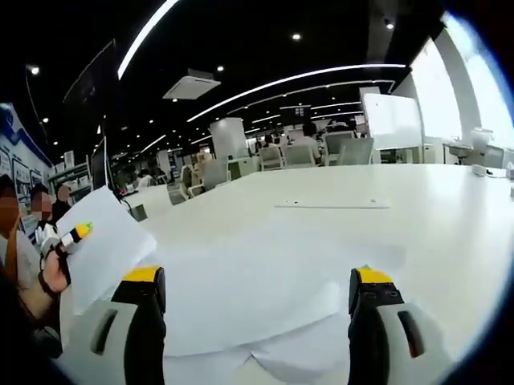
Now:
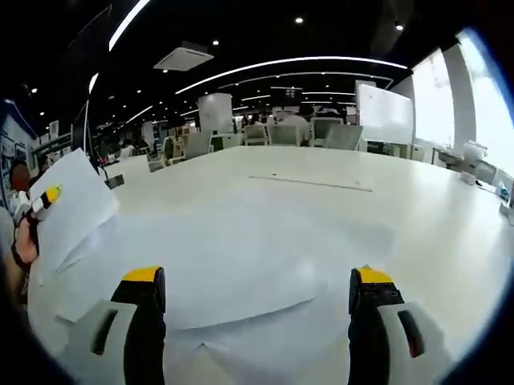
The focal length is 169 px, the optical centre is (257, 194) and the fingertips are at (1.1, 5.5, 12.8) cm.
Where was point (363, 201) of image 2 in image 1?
[380, 220]
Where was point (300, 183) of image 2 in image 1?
[321, 208]
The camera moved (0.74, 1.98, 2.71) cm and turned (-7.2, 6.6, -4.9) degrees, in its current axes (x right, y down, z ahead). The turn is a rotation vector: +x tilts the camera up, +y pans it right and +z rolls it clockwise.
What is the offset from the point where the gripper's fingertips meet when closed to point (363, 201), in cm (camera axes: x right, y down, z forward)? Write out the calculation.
Match in image 1: (380, 220)
Lens distortion: too large to triangulate
Depth by eye ≈ 25.5 cm
Right of the camera ≈ 18.6 cm
Down from the camera ≈ 1.3 cm
Offset = (right, down, depth) − fingertips = (18.6, 1.3, 25.5) − (1.1, 5.5, 12.8) = (17.5, -4.2, 12.7) cm
Would closing now pinch that exact spot? no
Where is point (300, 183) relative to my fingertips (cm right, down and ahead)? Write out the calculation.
Match in image 1: (321, 208)
Lens distortion: small
Corrected for the turn = (321, 208) rotated by (7.2, -6.6, 4.9) degrees = (299, 191)
Disparity in y = 191 − 183 = 8 px, too small to triangulate
Depth by eye ≈ 35.4 cm
Right of the camera ≈ 9.3 cm
Down from the camera ≈ -2.4 cm
Offset = (right, down, depth) − fingertips = (9.3, -2.4, 35.4) − (1.1, 5.5, 12.8) = (8.2, -7.9, 22.6) cm
Would closing now pinch that exact spot? no
